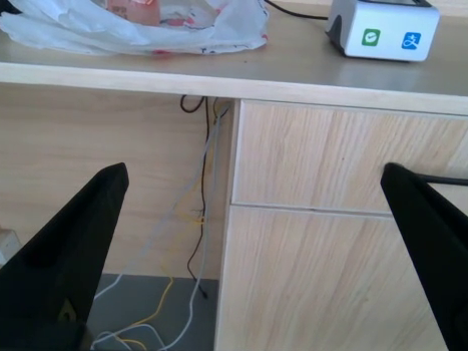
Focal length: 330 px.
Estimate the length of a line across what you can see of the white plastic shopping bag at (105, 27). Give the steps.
Actual span ≈ 30.1 cm
Edge pixels: (0, 27), (266, 27)
Span in the image = 266 − 0 = 266 px
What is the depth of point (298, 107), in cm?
32.3
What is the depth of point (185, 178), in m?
1.00
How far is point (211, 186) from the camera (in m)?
1.00
